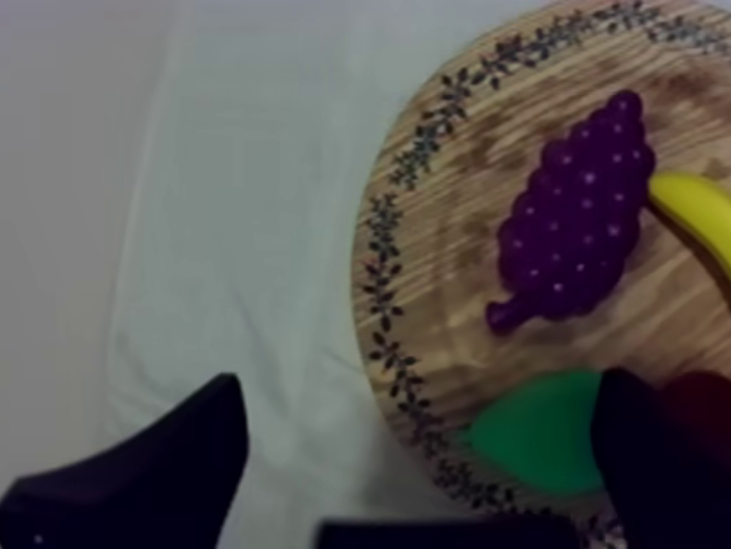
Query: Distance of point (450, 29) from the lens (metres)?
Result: ~0.341 metres
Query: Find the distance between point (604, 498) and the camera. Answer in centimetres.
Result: ~27.7 centimetres
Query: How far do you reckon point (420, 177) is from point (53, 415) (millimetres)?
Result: ~385 millimetres
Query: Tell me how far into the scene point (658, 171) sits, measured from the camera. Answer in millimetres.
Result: ~276 millimetres
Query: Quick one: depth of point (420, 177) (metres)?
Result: ~0.336 metres
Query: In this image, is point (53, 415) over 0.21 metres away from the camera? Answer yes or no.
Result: yes
